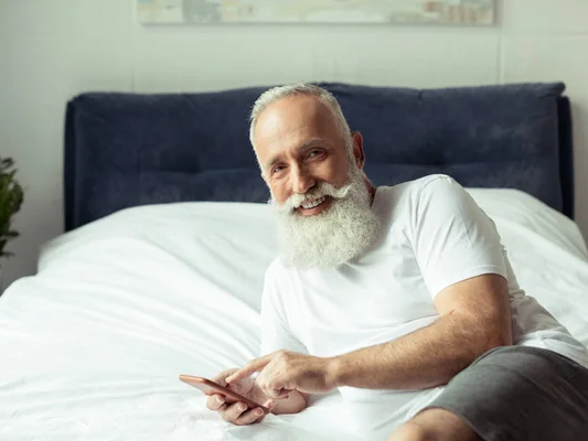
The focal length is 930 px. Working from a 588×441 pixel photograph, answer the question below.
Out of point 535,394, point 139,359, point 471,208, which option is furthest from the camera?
point 139,359

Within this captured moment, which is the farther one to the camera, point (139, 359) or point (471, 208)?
point (139, 359)

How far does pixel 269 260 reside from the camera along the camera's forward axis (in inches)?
103

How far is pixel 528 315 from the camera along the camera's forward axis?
66.4 inches

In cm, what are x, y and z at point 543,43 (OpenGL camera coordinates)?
(88, 63, -328)

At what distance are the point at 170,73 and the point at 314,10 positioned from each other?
22.2 inches

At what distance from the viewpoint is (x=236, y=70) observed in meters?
3.35

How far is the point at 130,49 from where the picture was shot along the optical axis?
335 centimetres

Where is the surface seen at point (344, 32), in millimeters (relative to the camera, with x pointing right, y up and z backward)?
(179, 664, -3292)

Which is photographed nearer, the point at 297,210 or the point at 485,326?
the point at 485,326

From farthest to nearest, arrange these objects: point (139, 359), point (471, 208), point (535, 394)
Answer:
point (139, 359) → point (471, 208) → point (535, 394)

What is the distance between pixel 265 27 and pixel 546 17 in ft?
3.25

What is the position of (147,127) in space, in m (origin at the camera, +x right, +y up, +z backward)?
(-0.49, 0.31, -3.15)

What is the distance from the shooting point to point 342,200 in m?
1.78

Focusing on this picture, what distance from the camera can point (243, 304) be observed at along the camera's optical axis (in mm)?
2423

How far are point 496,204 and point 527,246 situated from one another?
22 cm

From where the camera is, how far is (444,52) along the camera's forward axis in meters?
3.30

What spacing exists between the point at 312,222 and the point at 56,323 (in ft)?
2.93

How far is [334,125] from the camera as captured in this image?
1.82 meters

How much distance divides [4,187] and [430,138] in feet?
4.62

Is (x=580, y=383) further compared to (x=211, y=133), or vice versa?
(x=211, y=133)

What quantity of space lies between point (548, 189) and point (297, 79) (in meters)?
0.95

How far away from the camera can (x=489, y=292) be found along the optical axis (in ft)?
5.14
